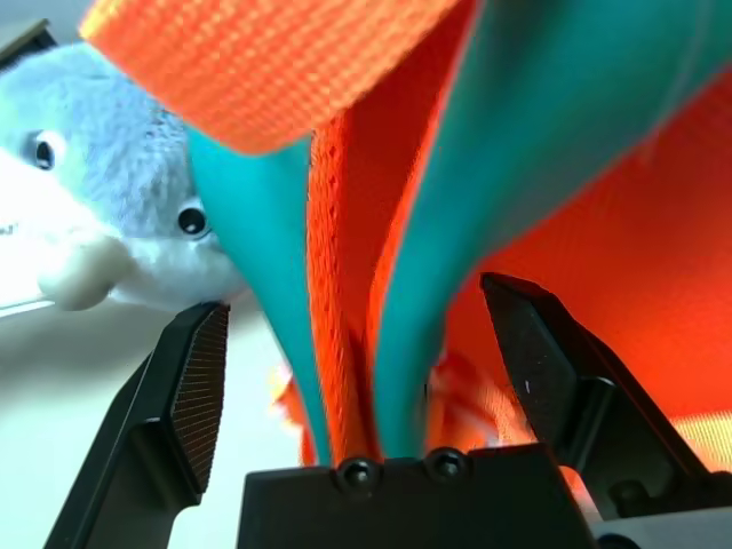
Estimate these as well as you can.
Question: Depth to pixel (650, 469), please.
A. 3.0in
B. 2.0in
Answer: A

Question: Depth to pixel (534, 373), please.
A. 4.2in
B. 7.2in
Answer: A

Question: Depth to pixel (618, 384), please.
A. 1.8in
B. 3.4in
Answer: B

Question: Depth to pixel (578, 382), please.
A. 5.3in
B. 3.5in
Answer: B

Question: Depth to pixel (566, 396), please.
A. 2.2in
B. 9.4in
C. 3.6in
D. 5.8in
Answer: C

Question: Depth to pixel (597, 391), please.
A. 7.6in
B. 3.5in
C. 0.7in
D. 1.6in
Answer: B

